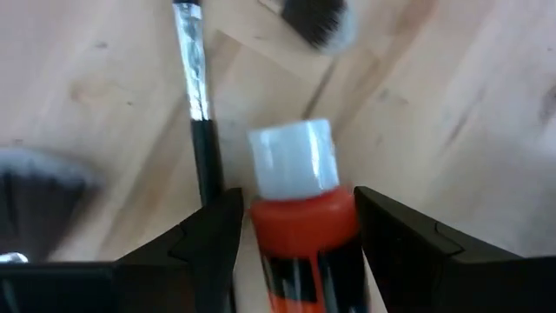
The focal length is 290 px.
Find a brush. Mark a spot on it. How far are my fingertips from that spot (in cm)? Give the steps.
Where the fingertips would meet: pixel (304, 202), depth ≈ 10.9 cm
Brush: pixel (49, 183), depth ≈ 9.4 cm
Forward = object depth - fingertip depth = 9.4 - 10.9 = -1.5 cm
Right of the fingertips ≈ -8.7 cm
Down from the fingertips ≈ -0.9 cm
Total distance = √(forward² + right² + down²) = √((-1.5)² + (-8.7)² + (-0.9)²) = 8.9 cm
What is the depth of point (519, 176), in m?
0.113
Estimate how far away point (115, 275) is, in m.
0.035
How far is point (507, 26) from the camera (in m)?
0.108
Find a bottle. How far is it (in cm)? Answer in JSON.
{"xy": [304, 216], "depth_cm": 8.0}
